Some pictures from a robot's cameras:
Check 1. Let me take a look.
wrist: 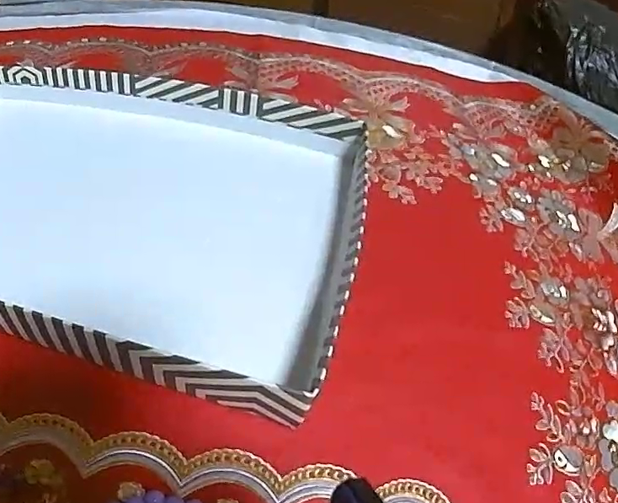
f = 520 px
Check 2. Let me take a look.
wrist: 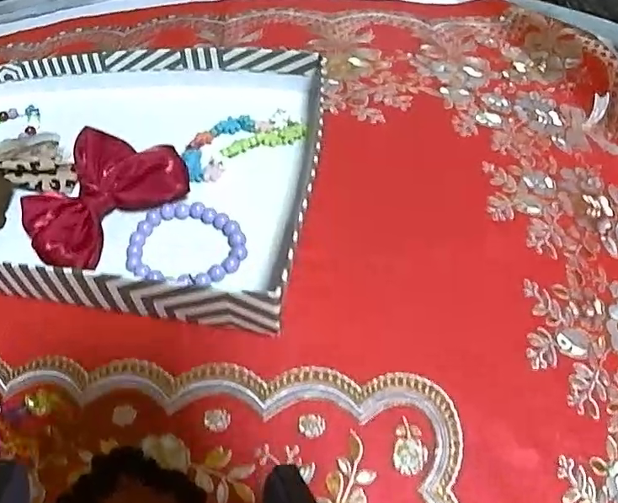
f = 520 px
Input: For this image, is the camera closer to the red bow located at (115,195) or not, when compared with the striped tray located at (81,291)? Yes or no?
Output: No.
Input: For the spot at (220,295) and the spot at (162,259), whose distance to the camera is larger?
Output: The spot at (162,259).
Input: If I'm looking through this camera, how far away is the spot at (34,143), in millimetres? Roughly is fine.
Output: About 316mm.
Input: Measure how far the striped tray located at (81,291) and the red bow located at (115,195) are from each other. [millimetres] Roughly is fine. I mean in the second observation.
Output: About 75mm.
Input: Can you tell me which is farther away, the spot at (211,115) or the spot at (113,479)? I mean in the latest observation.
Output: The spot at (211,115).
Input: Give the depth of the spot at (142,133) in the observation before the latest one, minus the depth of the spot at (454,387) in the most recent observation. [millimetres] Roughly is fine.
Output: 133mm.
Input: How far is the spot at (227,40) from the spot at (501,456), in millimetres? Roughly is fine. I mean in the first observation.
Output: About 471mm.
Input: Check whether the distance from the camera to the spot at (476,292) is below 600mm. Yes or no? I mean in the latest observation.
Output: Yes.
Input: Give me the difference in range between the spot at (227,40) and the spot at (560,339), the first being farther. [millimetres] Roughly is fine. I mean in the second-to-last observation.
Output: About 205mm.
